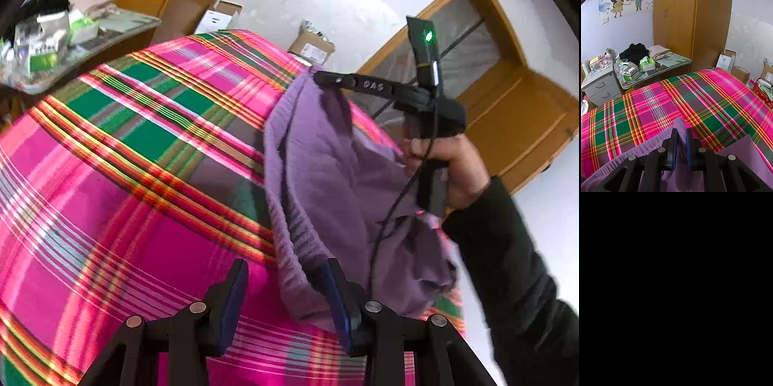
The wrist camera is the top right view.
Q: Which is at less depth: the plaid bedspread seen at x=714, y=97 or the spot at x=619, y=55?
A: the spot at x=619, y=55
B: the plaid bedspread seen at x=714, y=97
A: B
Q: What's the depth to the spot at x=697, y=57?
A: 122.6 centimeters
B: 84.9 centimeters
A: B
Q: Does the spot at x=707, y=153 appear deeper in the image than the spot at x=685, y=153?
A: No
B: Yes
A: A
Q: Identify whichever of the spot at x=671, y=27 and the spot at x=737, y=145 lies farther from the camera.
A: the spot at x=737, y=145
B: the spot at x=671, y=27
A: B
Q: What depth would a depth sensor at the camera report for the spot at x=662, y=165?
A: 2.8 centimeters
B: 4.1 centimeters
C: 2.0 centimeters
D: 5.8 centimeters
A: D
